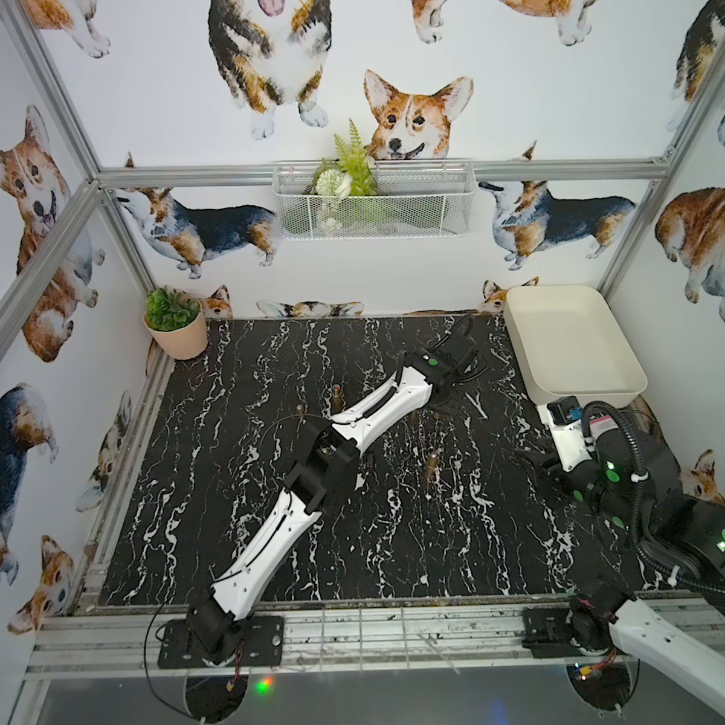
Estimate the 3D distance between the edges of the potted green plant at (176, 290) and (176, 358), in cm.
16.9
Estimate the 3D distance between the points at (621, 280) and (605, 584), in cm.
77.2
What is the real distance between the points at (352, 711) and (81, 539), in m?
0.606
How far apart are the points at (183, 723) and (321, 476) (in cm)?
44.1
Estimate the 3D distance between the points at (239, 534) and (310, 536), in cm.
13.8
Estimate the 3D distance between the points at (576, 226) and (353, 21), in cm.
66.4
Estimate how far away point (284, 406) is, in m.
1.062
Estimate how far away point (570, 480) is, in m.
0.585
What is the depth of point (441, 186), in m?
0.968
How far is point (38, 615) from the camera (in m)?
0.769
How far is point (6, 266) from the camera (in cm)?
71.8
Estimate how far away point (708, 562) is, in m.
0.438
